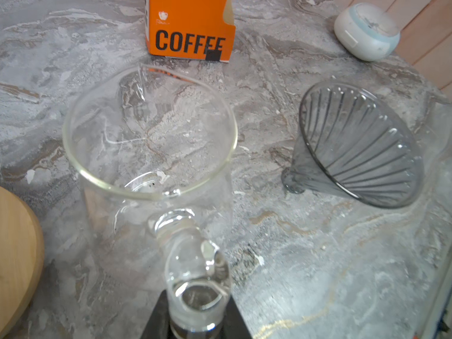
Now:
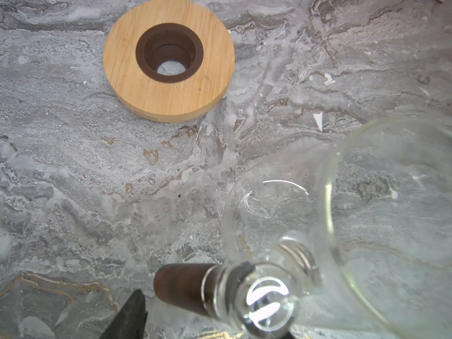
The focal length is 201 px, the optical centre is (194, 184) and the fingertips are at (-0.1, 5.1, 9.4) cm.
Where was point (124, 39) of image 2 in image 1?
out of view
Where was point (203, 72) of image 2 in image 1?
out of view
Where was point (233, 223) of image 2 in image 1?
out of view
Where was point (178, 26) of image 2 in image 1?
out of view
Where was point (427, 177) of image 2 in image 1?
[275, 228]
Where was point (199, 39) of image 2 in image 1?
out of view
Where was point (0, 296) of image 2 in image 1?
out of view
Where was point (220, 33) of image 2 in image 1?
[4, 203]
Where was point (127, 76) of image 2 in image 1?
out of view
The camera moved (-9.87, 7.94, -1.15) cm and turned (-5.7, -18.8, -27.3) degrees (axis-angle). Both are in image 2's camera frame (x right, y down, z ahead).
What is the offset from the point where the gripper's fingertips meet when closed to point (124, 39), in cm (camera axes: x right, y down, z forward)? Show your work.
Same point in image 1: out of view, so can't triangulate
Depth ≈ 18.8 cm
Right of the camera ≈ -6.5 cm
Down from the camera ≈ -12.7 cm
From the fingertips = (right, down, depth) - fingertips = (-6.5, -12.7, 18.8) - (-0.1, 5.1, 9.4) = (-6.4, -17.8, 9.4) cm
Between the fingers? no
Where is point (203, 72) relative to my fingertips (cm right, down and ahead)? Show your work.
Same point in image 1: out of view, so can't triangulate
Depth ≈ 18.3 cm
Right of the camera ≈ 0.9 cm
Down from the camera ≈ -9.5 cm
From the fingertips = (right, down, depth) - fingertips = (0.9, -9.5, 18.3) - (-0.1, 5.1, 9.4) = (1.0, -14.6, 8.9) cm
Between the fingers? no
